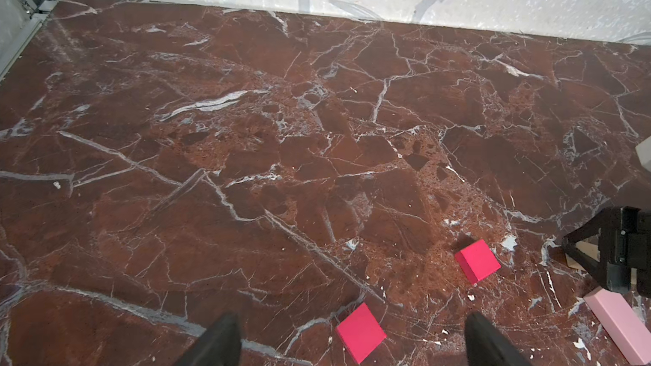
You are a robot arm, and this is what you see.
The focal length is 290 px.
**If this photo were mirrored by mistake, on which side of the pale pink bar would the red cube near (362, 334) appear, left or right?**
right

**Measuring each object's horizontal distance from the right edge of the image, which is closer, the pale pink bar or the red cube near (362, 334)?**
the pale pink bar

